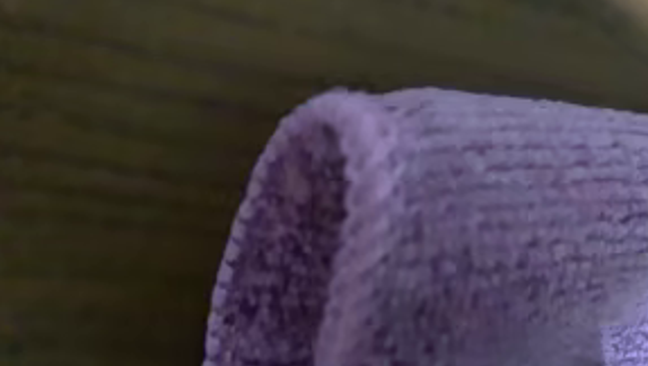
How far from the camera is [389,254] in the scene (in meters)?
0.08

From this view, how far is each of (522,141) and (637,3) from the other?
44mm

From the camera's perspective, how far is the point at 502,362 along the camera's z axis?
8.6 cm

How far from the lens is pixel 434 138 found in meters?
0.08

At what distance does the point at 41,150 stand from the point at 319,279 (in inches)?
1.23

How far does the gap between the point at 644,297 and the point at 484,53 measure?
0.04 meters

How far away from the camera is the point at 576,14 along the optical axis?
4.08 inches

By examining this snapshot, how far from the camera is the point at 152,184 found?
86 mm

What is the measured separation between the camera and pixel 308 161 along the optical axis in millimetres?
80

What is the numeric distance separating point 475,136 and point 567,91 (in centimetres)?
3.4

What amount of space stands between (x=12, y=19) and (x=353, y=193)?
0.121ft

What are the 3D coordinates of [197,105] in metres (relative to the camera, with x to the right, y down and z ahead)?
(-0.014, -0.009, 0.086)

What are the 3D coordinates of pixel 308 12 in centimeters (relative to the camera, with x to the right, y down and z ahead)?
(-0.2, -2.0, 8.8)

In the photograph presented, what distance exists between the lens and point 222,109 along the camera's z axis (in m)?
0.09

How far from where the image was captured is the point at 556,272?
0.08 meters

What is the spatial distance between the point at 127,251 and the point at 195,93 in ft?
0.06

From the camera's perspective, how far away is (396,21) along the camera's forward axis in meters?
0.09

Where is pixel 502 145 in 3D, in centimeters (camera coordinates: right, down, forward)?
(2.0, -0.4, 8.1)
